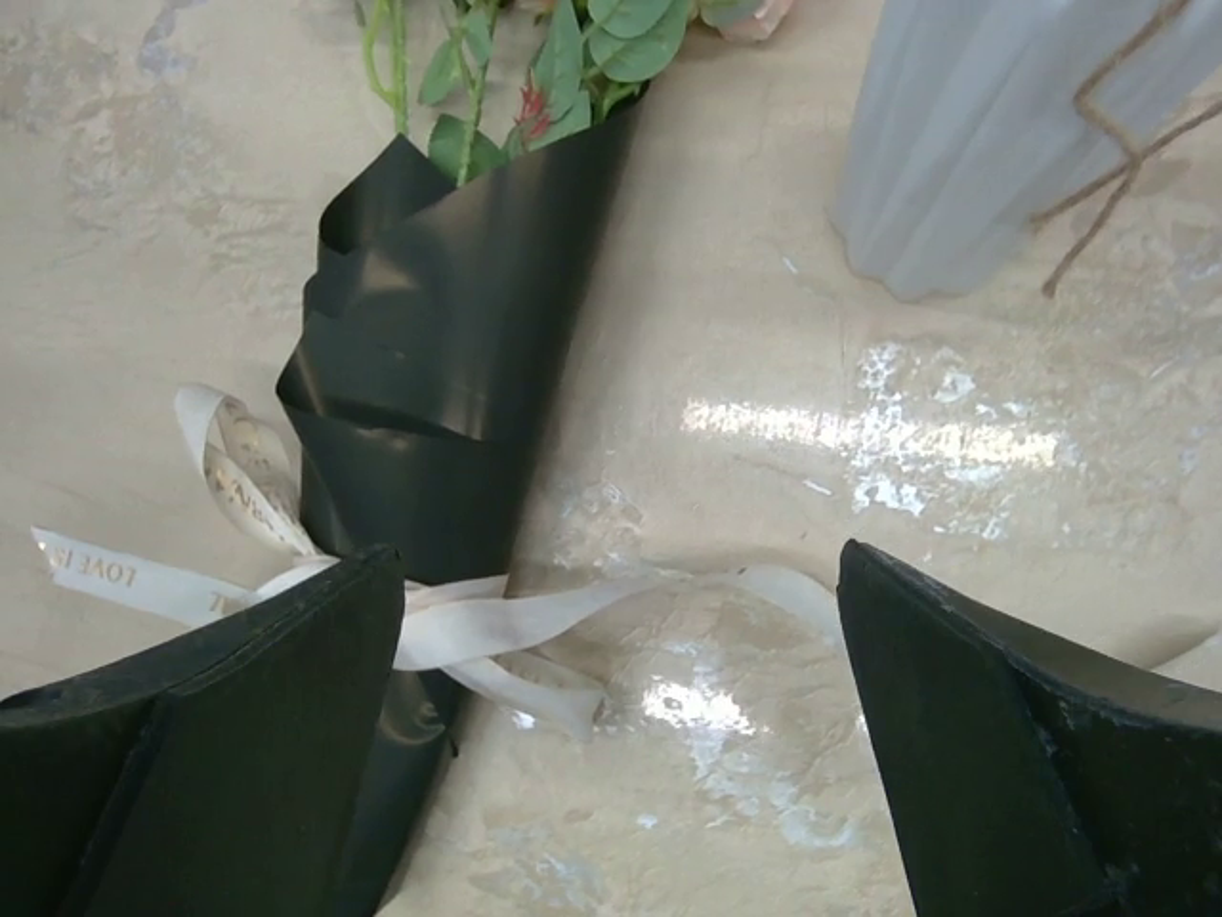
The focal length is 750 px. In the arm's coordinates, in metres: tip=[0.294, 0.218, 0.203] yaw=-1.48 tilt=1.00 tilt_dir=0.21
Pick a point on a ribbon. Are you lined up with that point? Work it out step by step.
Ribbon: at (461, 625)
Where the gripper would land, going straight down: (702, 556)
Error right in the picture ≈ -0.088 m
Error up in the picture ≈ -0.027 m
Picture right, in the arm's axes = (cos(yaw), sin(yaw)) = (cos(-1.48), sin(-1.48)) = (0.091, -0.996)
Picture up, in the arm's axes = (-sin(yaw), cos(yaw)) = (0.996, 0.091)
Move = error right × picture right + error up × picture up = -0.088 × (0.091, -0.996) + (-0.027) × (0.996, 0.091) = (-0.035, 0.085) m
New position = tip + move = (0.294, 0.218) + (-0.035, 0.085) = (0.259, 0.303) m
Length of the move = √((-0.035)² + 0.085²) = 0.092 m
Lined up (within 0.02 m)? 0.092 ≥ 0.02, so no
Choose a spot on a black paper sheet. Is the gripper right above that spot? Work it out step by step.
Black paper sheet: at (447, 291)
Where the gripper would land, going straight down: (702, 556)
Error right in the picture ≈ -0.092 m
Error up in the picture ≈ 0.103 m
Picture right, in the arm's axes = (cos(yaw), sin(yaw)) = (cos(-1.48), sin(-1.48)) = (0.091, -0.996)
Picture up, in the arm's axes = (-sin(yaw), cos(yaw)) = (0.996, 0.091)
Move = error right × picture right + error up × picture up = -0.092 × (0.091, -0.996) + 0.103 × (0.996, 0.091) = (0.094, 0.101) m
New position = tip + move = (0.294, 0.218) + (0.094, 0.101) = (0.388, 0.319) m
Length of the move = √(0.094² + 0.101²) = 0.138 m
Lined up (within 0.02 m)? 0.138 ≥ 0.02, so no
